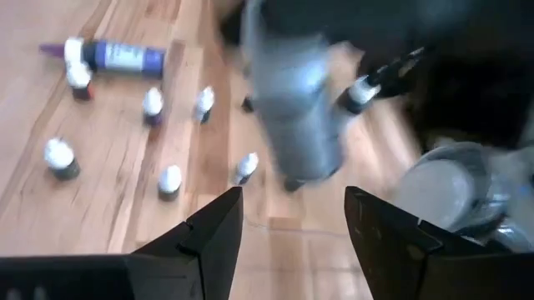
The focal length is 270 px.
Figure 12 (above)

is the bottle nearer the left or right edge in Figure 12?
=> left
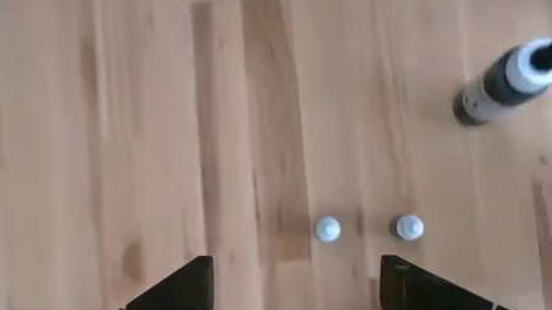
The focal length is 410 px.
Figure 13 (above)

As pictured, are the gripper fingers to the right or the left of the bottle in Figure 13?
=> left
